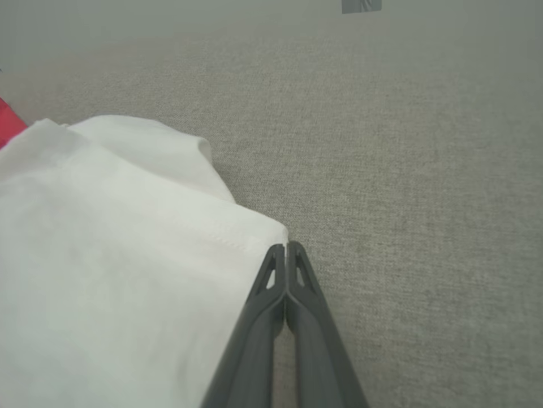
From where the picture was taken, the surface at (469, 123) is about 14 centimeters away.
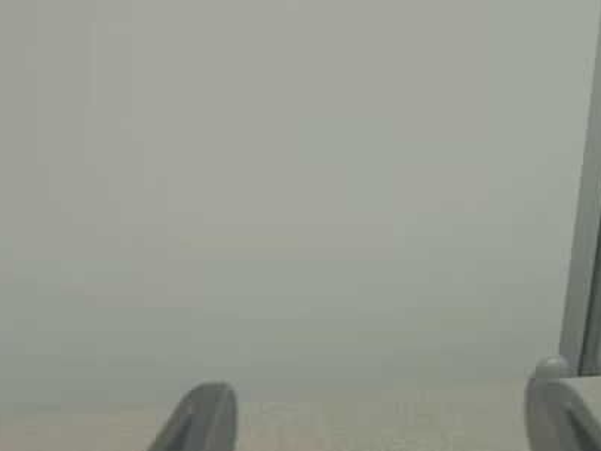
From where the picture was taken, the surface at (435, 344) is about 78 centimeters away.
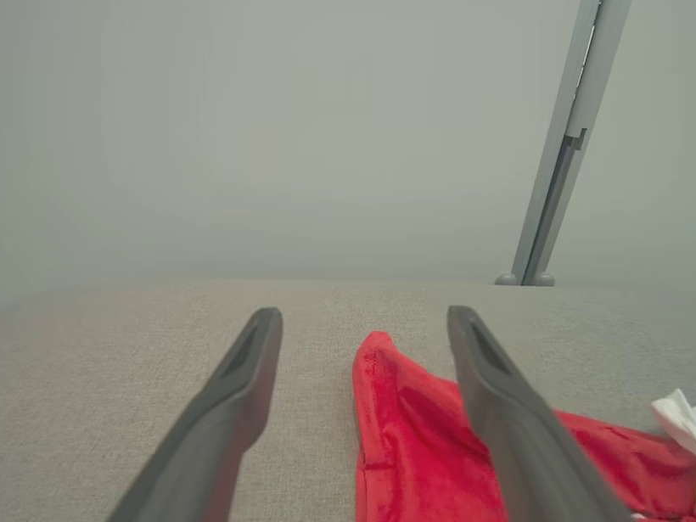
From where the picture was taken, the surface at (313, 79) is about 62 centimeters away.
